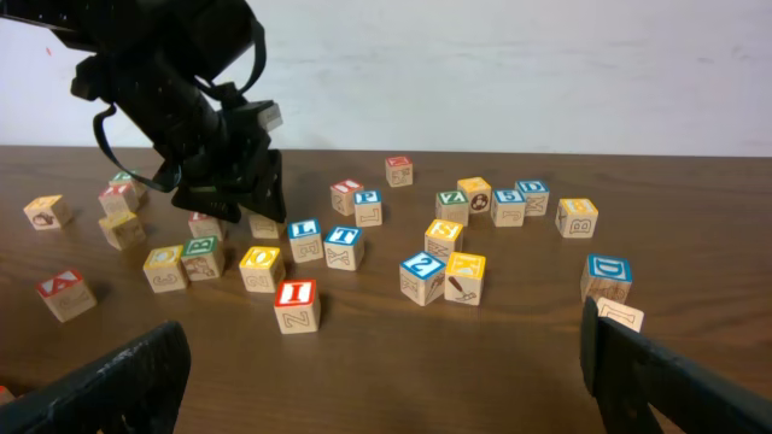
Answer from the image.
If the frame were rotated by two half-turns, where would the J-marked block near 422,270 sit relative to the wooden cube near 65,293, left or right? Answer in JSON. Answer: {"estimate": "right"}
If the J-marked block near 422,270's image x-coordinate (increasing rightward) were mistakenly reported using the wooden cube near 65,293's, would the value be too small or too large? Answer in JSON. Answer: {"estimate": "too small"}
